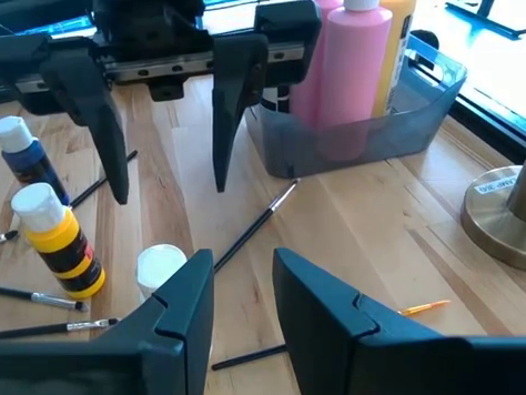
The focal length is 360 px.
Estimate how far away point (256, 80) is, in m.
0.206
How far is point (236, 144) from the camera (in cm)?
41.6
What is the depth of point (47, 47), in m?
0.191
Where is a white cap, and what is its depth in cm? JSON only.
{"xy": [11, 132], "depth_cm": 30.0}
